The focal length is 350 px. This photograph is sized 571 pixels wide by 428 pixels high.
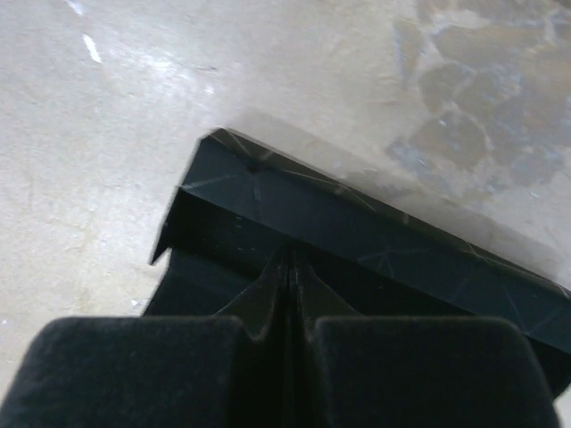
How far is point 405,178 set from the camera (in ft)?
0.467

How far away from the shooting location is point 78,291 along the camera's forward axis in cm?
16.4

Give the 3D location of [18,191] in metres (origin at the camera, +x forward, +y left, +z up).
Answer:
(0.149, 0.118, 0.012)

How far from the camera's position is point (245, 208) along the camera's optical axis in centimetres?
13.1

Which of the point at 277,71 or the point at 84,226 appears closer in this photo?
the point at 277,71

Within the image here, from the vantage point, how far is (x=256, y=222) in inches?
5.57

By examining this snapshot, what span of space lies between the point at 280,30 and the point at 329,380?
126 mm

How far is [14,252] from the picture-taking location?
159 millimetres

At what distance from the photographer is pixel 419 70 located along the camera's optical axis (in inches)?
5.09

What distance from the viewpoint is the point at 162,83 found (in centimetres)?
13.4

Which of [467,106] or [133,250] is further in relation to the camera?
[133,250]

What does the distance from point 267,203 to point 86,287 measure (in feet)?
0.330

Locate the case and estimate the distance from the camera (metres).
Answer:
(375, 245), 0.135 metres

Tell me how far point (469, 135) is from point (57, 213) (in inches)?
6.92

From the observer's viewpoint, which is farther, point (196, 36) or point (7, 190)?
point (7, 190)

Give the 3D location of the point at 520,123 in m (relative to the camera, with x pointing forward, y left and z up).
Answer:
(0.134, -0.089, 0.037)

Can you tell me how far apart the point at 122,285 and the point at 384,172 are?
0.128 m

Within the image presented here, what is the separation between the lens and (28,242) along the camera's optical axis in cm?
15.7
